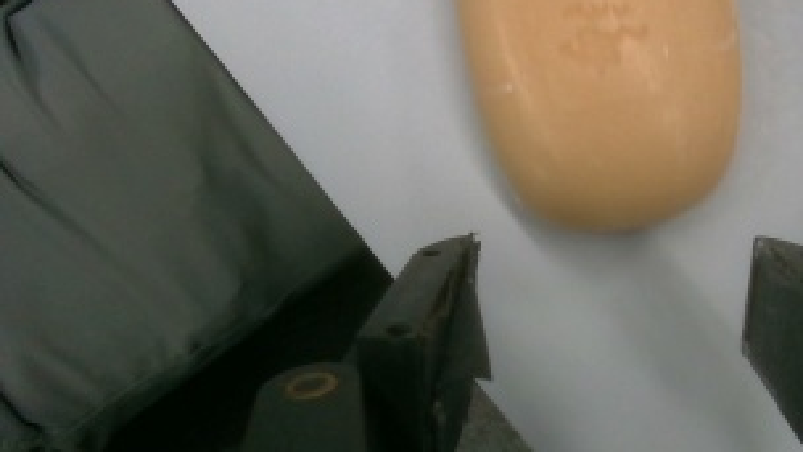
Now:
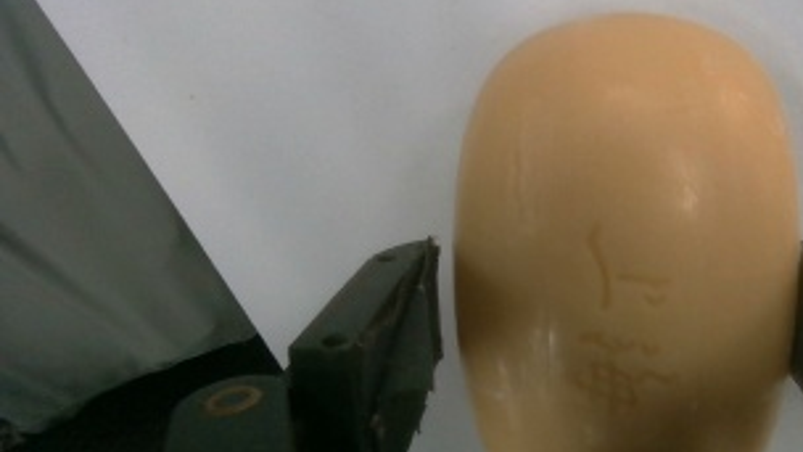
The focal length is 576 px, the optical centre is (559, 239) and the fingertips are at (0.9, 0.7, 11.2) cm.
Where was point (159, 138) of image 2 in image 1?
[203, 0]
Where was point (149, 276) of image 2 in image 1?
[177, 229]
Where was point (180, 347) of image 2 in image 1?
[209, 315]
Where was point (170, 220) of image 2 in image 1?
[195, 160]
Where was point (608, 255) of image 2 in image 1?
out of view
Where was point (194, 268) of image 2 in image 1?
[219, 214]
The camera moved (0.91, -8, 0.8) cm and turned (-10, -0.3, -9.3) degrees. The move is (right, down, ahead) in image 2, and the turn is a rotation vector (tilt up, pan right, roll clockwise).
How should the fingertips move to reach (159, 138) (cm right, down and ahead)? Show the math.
Match in image 1: (203, 0)
Lens distortion: small
With the camera's turn undone = (203, 0) rotated by (10, 0.3, 9.3) degrees = (226, -190)
Shift in y = -190 - 138 = -328 px
Pixels from centre = -190 - 239 = -429 px
Depth = (focal length * move down - pixels from centre * move ahead) / shift = (576 * (-8) - (-429) * 0.8) / (-328) = (-4608 - (-343.2)) / (-328) = -4264.8 / (-328) = 13.0 cm
Right of the camera = (x - centre x) * depth / focal length = (159 - 559) * 13.0 / 576 = -9.0 cm
Down from the camera = (y - centre y) * depth / focal length = (138 - 239) * 13.0 / 576 = -2.3 cm
From the fingertips = (right, down, depth) - fingertips = (-9.0, -2.3, 13.0) - (0.9, 0.7, 11.2) = (-9.9, -3.0, 1.8) cm
Is that point where the fingertips would close? no
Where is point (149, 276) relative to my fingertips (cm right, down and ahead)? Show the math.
Match in image 1: (177, 229)
Lens distortion: small
With the camera's turn undone = (177, 229) rotated by (10, 0.3, 9.3) degrees = (186, 64)
Shift in y = 64 - 276 = -212 px
Pixels from centre = 64 - 239 = -175 px
Depth = (focal length * move down - pixels from centre * move ahead) / shift = (576 * (-8) - (-175) * 0.8) / (-212) = (-4608 - (-140)) / (-212) = -4468 / (-212) = 21.1 cm
Right of the camera: about -15.2 cm
Down from the camera: about 1.3 cm
From the fingertips = (right, down, depth) - fingertips = (-15.2, 1.3, 21.1) - (0.9, 0.7, 11.2) = (-16.1, 0.6, 9.9) cm
Is that point where the fingertips would close? no
